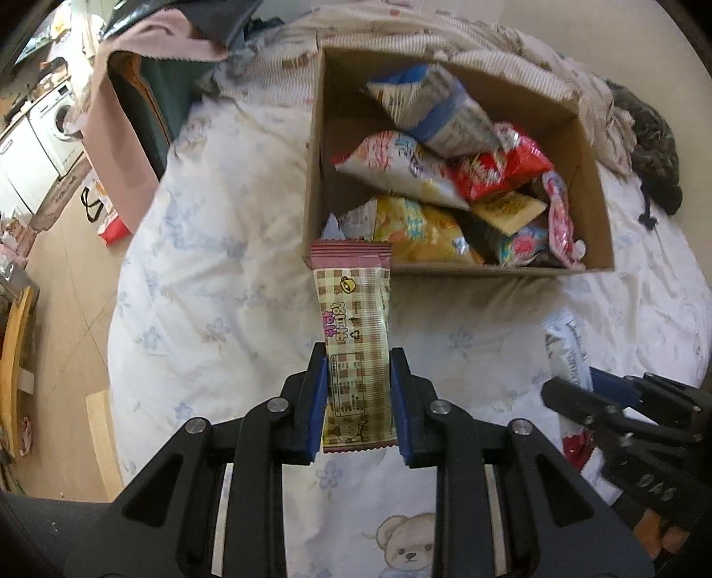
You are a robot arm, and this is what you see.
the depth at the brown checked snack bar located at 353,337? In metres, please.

0.120 meters

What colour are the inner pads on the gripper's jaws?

The inner pads are blue.

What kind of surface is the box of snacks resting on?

It is resting on a white cloth with a pale floral pattern, like a bedsheet.

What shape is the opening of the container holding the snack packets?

Roughly rectangular

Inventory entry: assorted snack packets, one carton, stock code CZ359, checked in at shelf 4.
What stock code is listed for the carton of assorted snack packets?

The stock code listed is CZ359.

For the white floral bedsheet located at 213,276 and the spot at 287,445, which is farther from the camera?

the white floral bedsheet located at 213,276

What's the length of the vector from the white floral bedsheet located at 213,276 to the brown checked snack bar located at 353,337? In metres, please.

0.173 meters

